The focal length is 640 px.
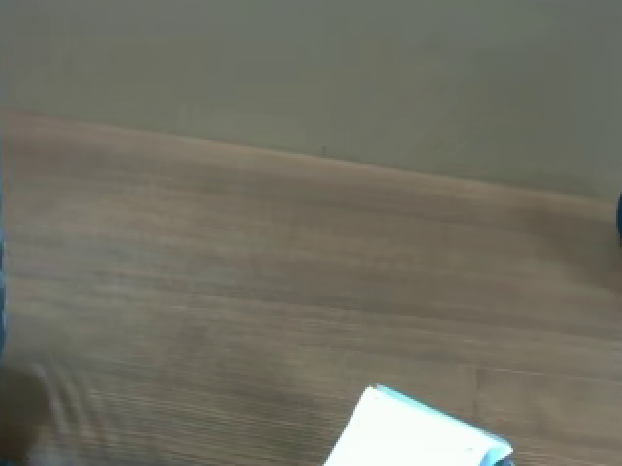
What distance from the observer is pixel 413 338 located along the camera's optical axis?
39.9cm

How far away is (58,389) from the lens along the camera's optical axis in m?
0.339

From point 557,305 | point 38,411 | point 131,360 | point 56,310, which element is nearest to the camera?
point 38,411

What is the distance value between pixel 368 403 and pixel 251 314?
0.123 m

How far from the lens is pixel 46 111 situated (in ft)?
2.146

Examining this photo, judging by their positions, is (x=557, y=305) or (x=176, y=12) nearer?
(x=557, y=305)

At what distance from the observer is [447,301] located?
1.432ft

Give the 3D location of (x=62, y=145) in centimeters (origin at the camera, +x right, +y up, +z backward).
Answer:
(-22.2, 7.8, -60.0)

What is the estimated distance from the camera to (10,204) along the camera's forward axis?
1.648 ft

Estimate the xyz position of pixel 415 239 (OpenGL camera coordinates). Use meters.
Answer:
(0.084, -0.006, -0.506)

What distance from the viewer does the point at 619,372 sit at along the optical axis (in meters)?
0.385

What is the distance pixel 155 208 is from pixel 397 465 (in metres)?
0.311

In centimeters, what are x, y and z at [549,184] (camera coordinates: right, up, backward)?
(23.2, 4.7, -60.9)

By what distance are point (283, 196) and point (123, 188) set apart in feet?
0.427

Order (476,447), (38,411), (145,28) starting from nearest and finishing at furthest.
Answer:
(476,447) < (38,411) < (145,28)

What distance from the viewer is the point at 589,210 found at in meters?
0.580

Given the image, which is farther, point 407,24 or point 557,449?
point 407,24

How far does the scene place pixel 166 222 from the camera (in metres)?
0.498

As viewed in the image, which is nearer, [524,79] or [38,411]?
[38,411]

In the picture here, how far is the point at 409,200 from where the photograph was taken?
564 millimetres

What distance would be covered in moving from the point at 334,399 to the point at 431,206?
0.259 meters

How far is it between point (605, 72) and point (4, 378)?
1.689 feet

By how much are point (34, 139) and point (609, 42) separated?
515 millimetres
